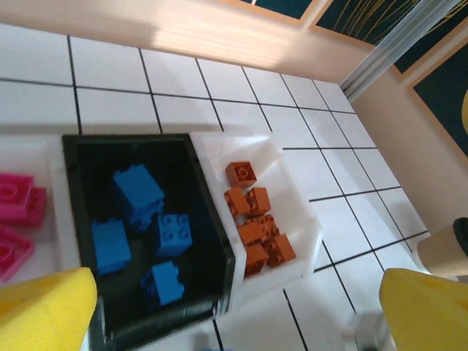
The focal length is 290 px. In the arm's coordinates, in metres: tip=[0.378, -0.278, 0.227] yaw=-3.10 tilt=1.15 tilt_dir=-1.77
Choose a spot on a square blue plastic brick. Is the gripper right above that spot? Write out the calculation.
Square blue plastic brick: at (110, 237)
Where the gripper would land: (128, 342)
Offset right in the picture ≈ -0.032 m
Offset up in the picture ≈ 0.081 m
Picture right, in the arm's axes = (cos(yaw), sin(yaw)) = (cos(-3.10), sin(-3.10)) = (-0.999, -0.042)
Picture up, in the arm's axes = (-sin(yaw), cos(yaw)) = (0.042, -0.999)
Move = offset right * picture right + offset up * picture up = -0.032 * (-0.999, -0.042) + 0.081 * (0.042, -0.999) = (0.035, -0.080) m
Target = tip + move = (0.378, -0.278) + (0.035, -0.080) = (0.413, -0.358) m
Length of the move = sqrt(0.035^2 + (-0.080)^2) = 0.087 m
Lined up (within 0.02 m)? 0.087 >= 0.02, so no
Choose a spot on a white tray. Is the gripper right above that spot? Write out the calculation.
White tray: at (218, 149)
Where the gripper would land: (128, 342)
Offset right in the picture ≈ 0.057 m
Offset up in the picture ≈ 0.200 m
Picture right, in the arm's axes = (cos(yaw), sin(yaw)) = (cos(-3.10), sin(-3.10)) = (-0.999, -0.042)
Picture up, in the arm's axes = (-sin(yaw), cos(yaw)) = (0.042, -0.999)
Move = offset right * picture right + offset up * picture up = 0.057 * (-0.999, -0.042) + 0.200 * (0.042, -0.999) = (-0.049, -0.202) m
Target = tip + move = (0.378, -0.278) + (-0.049, -0.202) = (0.329, -0.480) m
Length of the move = sqrt((-0.049)^2 + (-0.202)^2) = 0.208 m
Lined up (within 0.02 m)? 0.208 >= 0.02, so no
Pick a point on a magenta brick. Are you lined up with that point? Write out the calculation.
Magenta brick: at (17, 248)
Where the gripper would land: (128, 342)
Offset right in the picture ≈ -0.098 m
Offset up in the picture ≈ 0.063 m
Picture right, in the arm's axes = (cos(yaw), sin(yaw)) = (cos(-3.10), sin(-3.10)) = (-0.999, -0.042)
Picture up, in the arm's axes = (-sin(yaw), cos(yaw)) = (0.042, -0.999)
Move = offset right * picture right + offset up * picture up = -0.098 * (-0.999, -0.042) + 0.063 * (0.042, -0.999) = (0.101, -0.059) m
Target = tip + move = (0.378, -0.278) + (0.101, -0.059) = (0.479, -0.337) m
Length of the move = sqrt(0.101^2 + (-0.059)^2) = 0.117 m
Lined up (within 0.02 m)? 0.117 >= 0.02, so no
